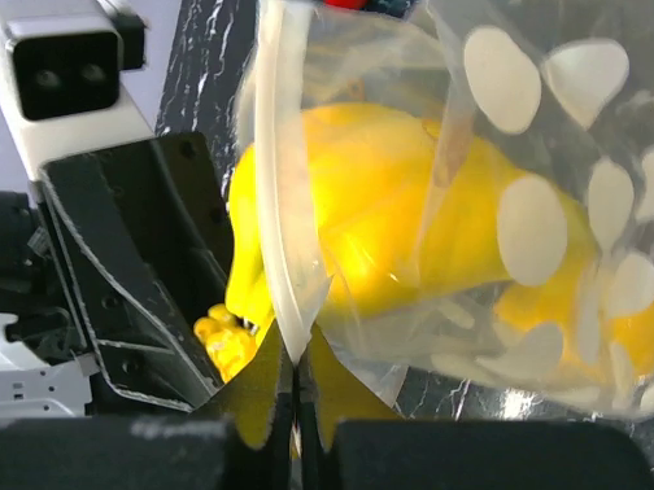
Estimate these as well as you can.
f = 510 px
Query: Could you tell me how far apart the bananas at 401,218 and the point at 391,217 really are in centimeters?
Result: About 0.4 cm, straight-line.
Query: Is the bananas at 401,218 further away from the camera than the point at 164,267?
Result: no
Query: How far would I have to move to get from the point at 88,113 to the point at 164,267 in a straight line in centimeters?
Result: ~7.7 cm
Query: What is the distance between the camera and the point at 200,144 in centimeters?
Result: Roughly 22.6 cm from the viewpoint.
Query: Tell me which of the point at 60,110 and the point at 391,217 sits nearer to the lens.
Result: The point at 391,217, it seems.
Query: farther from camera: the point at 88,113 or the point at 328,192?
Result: It would be the point at 88,113.
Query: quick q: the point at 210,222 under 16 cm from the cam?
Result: no
